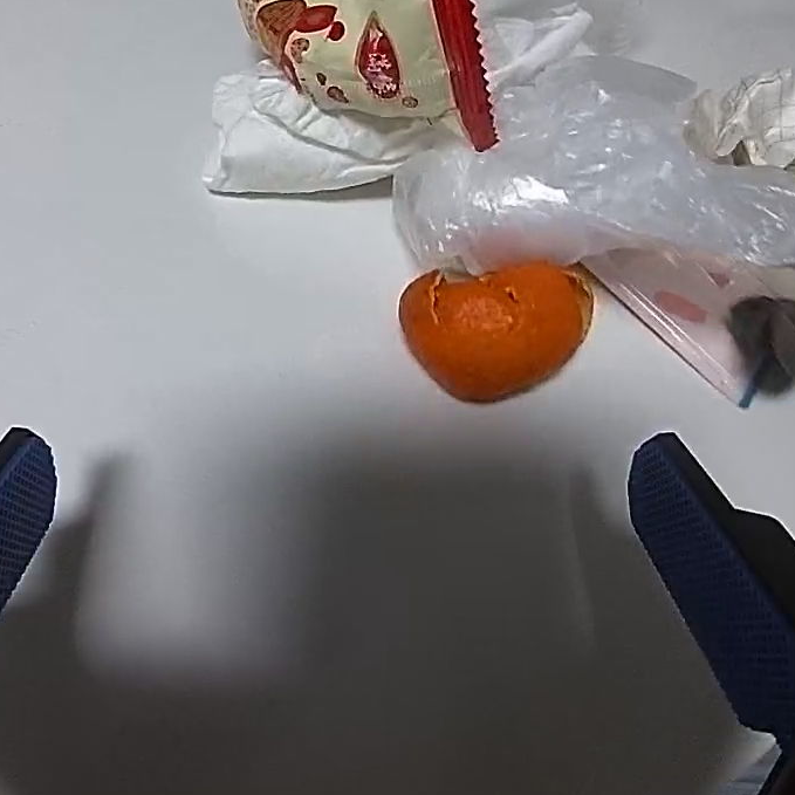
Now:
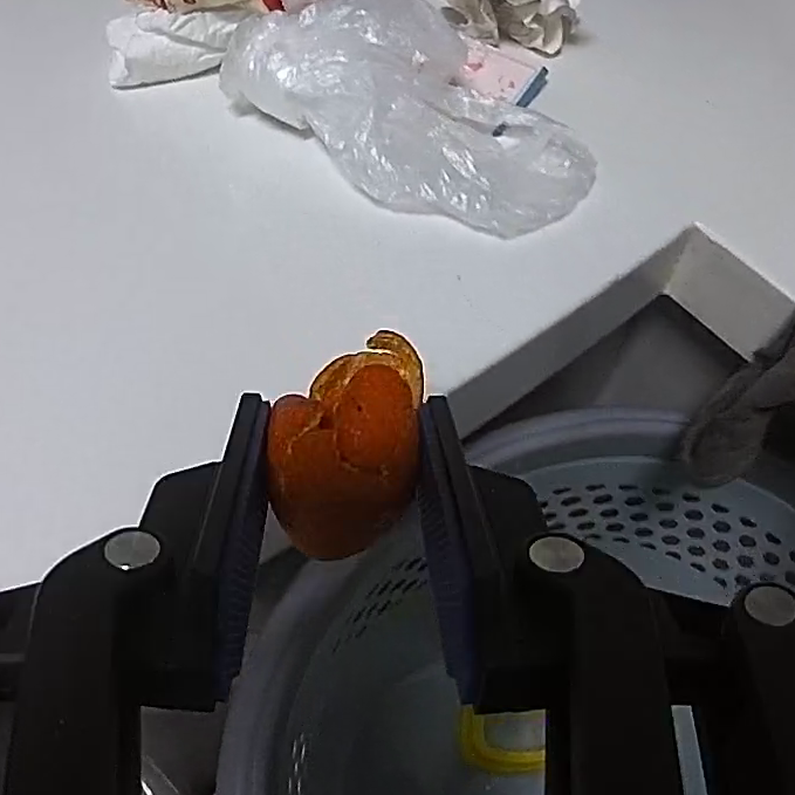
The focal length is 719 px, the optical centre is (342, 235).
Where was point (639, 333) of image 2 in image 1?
hidden
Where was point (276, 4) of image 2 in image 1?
[487, 134]
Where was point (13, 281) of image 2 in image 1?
hidden
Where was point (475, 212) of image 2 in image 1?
hidden
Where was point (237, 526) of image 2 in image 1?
on the gripper
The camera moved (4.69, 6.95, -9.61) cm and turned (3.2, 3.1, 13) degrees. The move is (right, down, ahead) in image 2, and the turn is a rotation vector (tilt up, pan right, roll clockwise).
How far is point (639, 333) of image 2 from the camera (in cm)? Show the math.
Same point in image 1: hidden, so can't triangulate
Estimated depth ≈ 30.5 cm
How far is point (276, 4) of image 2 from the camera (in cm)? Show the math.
Same point in image 1: (487, 134)
Lens distortion: too large to triangulate
Estimated depth ≈ 27.1 cm
